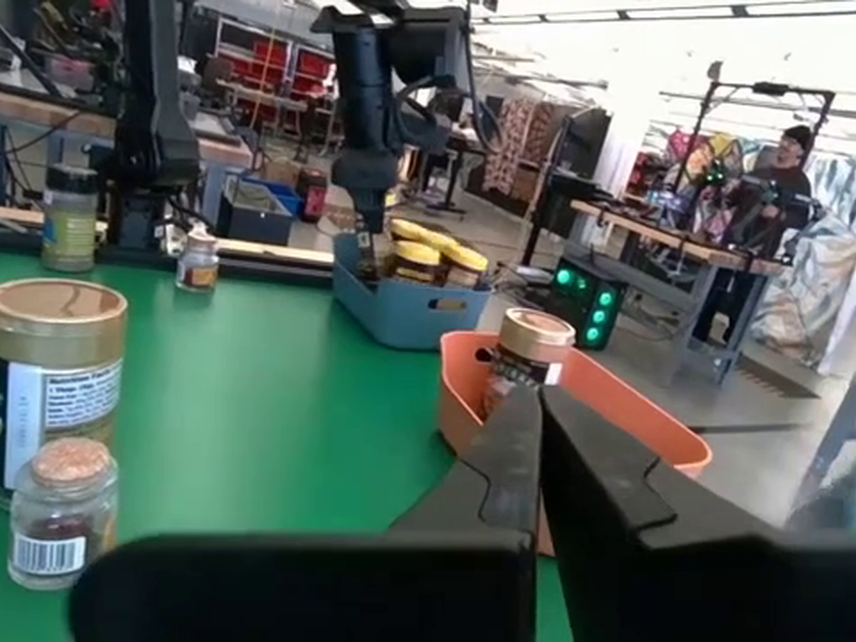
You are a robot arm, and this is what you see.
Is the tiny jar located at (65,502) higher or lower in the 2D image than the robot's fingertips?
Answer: lower
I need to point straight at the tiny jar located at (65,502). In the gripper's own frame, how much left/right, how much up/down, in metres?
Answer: left: 0.191 m, then down: 0.108 m
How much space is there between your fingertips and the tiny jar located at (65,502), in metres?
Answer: roughly 0.246 m
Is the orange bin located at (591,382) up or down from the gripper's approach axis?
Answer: down
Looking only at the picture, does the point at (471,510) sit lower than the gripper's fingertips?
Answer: yes
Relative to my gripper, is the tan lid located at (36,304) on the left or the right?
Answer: left
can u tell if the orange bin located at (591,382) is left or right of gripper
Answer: right
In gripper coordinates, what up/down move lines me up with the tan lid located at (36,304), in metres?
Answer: down: 0.040 m
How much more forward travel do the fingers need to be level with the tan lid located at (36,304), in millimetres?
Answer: roughly 182 mm
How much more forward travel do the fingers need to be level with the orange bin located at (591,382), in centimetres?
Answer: roughly 37.1 cm
